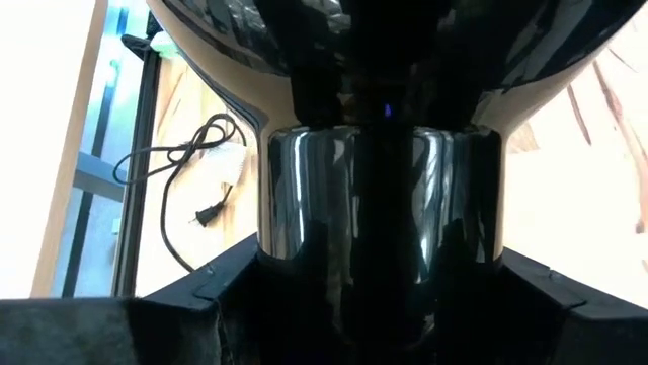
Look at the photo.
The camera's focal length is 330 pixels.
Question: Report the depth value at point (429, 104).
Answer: 60 millimetres

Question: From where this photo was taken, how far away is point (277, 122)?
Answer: 68 millimetres

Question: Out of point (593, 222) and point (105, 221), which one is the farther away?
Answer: Point (105, 221)

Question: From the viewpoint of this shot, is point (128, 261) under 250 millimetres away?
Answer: Nope

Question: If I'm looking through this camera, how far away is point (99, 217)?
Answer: 1482 millimetres

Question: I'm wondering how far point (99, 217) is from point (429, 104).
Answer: 1778 millimetres

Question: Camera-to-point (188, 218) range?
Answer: 472 millimetres

